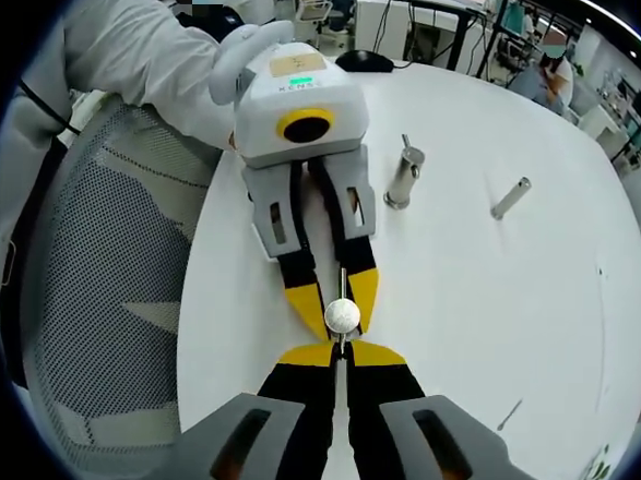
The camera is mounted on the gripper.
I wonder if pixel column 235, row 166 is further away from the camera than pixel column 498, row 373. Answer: Yes
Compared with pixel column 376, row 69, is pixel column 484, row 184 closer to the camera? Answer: Yes
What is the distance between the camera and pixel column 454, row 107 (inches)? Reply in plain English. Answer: From the viewpoint of this photo, pixel column 454, row 107 is 11.4 inches away.
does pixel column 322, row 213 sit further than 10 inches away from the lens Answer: No
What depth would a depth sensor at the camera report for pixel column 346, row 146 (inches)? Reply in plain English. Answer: The distance from the camera to pixel column 346, row 146 is 5.3 inches.
